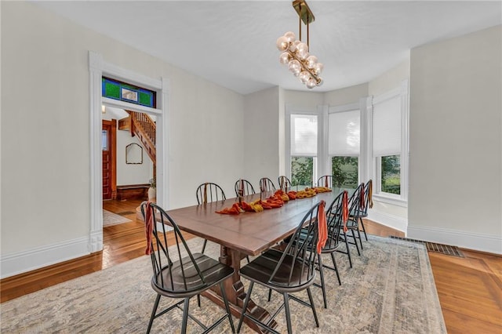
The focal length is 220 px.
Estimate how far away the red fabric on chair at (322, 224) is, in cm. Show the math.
Opposite edges: (323, 200), (320, 253)
Real span ≈ 33.7 cm
Span in the image = √((323 − 320)² + (253 − 200)²) = 53 px
Distance = focal length × real span / span in the image = 220 × 33.7 / 53 = 139.9 cm
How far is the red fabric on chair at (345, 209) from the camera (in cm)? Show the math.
Opposite edges: (345, 190), (345, 232)
Real span ≈ 34.9 cm
Span in the image = 232 − 190 = 42 px
Distance = focal length × real span / span in the image = 220 × 34.9 / 42 = 182.8 cm
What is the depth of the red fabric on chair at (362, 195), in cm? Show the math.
Opposite edges: (362, 182), (362, 208)
Real span ≈ 30.5 cm
Span in the image = 208 − 182 = 26 px
Distance = focal length × real span / span in the image = 220 × 30.5 / 26 = 258.1 cm
